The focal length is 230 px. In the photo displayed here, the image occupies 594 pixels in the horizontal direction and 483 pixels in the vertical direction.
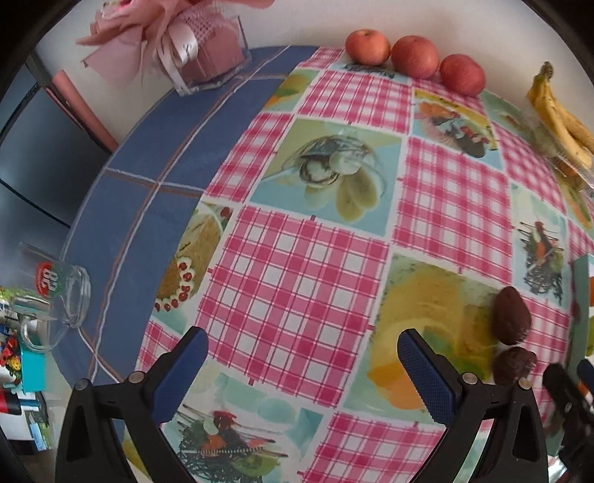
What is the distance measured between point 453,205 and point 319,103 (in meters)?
0.18

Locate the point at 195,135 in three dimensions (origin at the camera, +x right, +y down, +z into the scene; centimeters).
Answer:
(-13.4, -16.0, 23.5)

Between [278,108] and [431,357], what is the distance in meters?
0.28

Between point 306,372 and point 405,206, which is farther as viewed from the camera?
point 405,206

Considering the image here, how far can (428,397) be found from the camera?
7.0cm

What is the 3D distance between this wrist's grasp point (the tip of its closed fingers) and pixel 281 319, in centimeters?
2.8

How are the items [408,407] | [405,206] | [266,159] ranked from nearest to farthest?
[408,407], [405,206], [266,159]

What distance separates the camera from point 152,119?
28.2cm

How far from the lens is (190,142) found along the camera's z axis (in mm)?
232

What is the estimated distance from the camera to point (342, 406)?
0.429 feet

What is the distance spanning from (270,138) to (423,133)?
0.529 ft

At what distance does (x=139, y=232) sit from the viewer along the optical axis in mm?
200

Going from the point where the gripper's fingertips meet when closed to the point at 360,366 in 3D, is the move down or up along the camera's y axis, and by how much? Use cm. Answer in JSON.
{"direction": "down", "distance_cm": 3.6}

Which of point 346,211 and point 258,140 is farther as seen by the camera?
point 258,140

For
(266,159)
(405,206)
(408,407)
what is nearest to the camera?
(408,407)

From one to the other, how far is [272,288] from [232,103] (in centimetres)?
26.0

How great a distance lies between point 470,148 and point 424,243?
142 mm

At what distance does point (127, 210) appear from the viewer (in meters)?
0.21

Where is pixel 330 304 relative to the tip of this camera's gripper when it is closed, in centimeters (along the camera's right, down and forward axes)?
(2.1, -0.5, 2.3)

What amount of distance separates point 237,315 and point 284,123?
0.20 metres

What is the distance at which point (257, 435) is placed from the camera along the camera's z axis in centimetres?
13.0

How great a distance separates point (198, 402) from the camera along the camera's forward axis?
0.14m

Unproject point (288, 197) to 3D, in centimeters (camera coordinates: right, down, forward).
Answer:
(-1.0, -5.3, 18.3)

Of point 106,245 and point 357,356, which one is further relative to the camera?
point 106,245

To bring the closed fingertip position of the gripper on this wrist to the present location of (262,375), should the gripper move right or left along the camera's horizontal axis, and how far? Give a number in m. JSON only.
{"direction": "left", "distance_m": 0.027}

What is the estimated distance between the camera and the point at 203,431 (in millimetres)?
133

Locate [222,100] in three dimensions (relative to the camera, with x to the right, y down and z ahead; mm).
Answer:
(-113, -233, 255)
